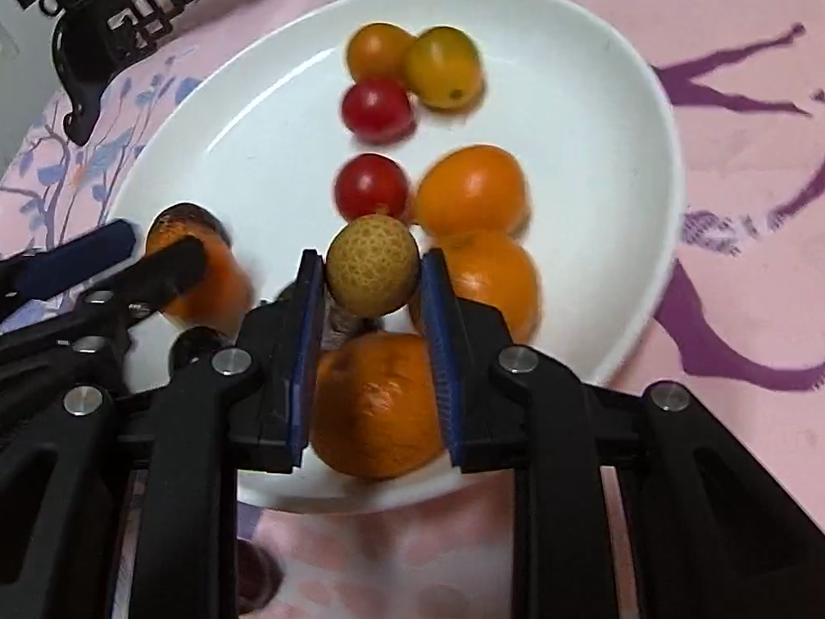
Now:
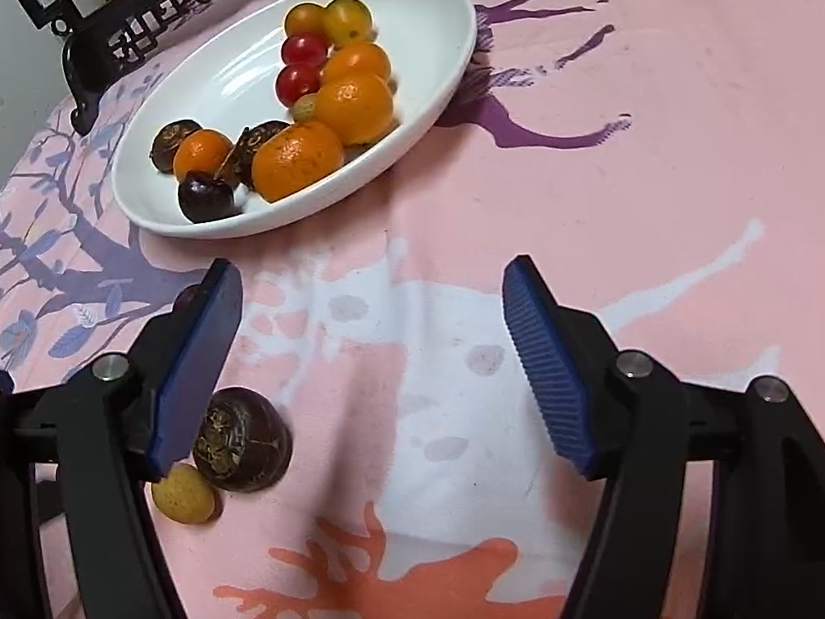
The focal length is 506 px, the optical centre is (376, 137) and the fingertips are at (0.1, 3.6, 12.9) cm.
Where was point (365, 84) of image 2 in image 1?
[498, 267]
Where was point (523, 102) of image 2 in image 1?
[722, 287]
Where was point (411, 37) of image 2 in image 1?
[552, 122]
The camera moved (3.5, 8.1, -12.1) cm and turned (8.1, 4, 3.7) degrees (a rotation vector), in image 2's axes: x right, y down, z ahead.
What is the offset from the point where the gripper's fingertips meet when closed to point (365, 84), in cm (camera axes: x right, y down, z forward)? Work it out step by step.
In image 1: (498, 267)
Lens distortion: small
Corrected for the turn = (498, 267) rotated by (-8.1, -4, -3.7) degrees = (477, 337)
Parallax in y = 337 - 84 = 253 px
Pixels from centre = 337 - 137 = 200 px
Depth = (focal length * move down - pixels from centre * move ahead) / parallax = (506 * 8.1 - 200 * (-12.1)) / 253 = (4098.6 - (-2420)) / 253 = 6518.6 / 253 = 25.8 cm
Right of the camera = (x - centre x) * depth / focal length = (365 - 376) * 25.8 / 506 = -0.6 cm
Down from the camera = (y - centre y) * depth / focal length = (84 - 137) * 25.8 / 506 = -2.7 cm
From the fingertips = (right, down, depth) - fingertips = (-0.6, -2.7, 25.8) - (0.1, 3.6, 12.9) = (-0.7, -6.3, 12.9) cm
Would the fingertips close on that exact spot? no
